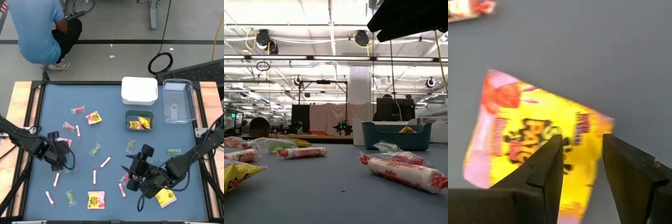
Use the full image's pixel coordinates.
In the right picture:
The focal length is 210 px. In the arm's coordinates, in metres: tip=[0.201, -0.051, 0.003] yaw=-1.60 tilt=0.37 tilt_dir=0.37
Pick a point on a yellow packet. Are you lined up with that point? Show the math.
Yellow packet: pixel (523, 137)
Going straight down, the gripper lands at: (581, 145)
Offset right in the image: about -0.034 m
Offset up in the image: about 0.004 m
Image right, in the arm's axes = (cos(yaw), sin(yaw)) = (cos(-1.60), sin(-1.60)) = (-0.029, -1.000)
Image up, in the arm's axes = (-sin(yaw), cos(yaw)) = (1.000, -0.029)
Move = offset right * image right + offset up * image up = -0.034 * (-0.029, -1.000) + 0.004 * (1.000, -0.029) = (0.005, 0.034) m
Target = tip + move = (0.201, -0.051) + (0.005, 0.034) = (0.206, -0.017) m
Length of the move = sqrt(0.005^2 + 0.034^2) = 0.034 m
Lined up (within 0.02 m)? 0.034 >= 0.02, so no
